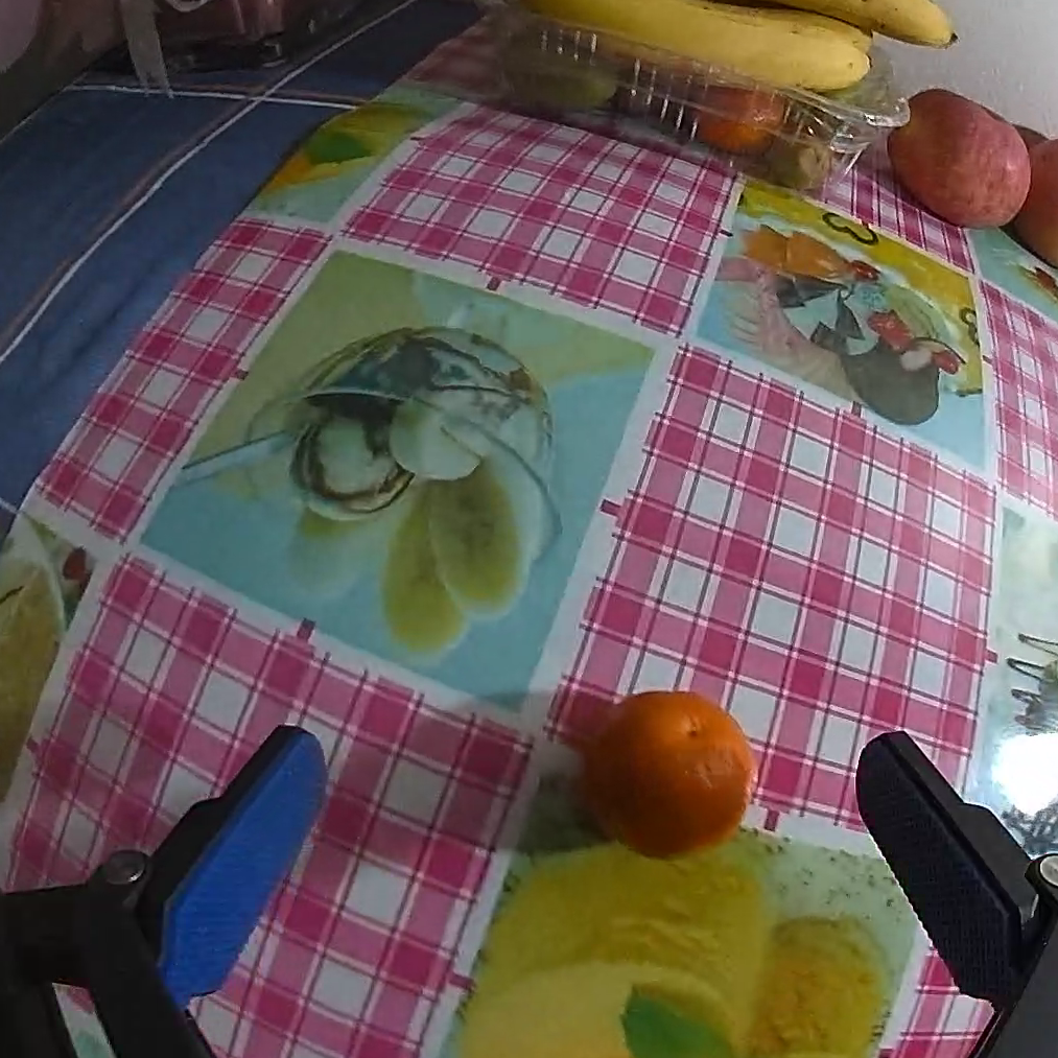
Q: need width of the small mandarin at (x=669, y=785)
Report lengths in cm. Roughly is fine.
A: about 4 cm
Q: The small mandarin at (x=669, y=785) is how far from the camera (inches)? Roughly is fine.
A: about 5 in
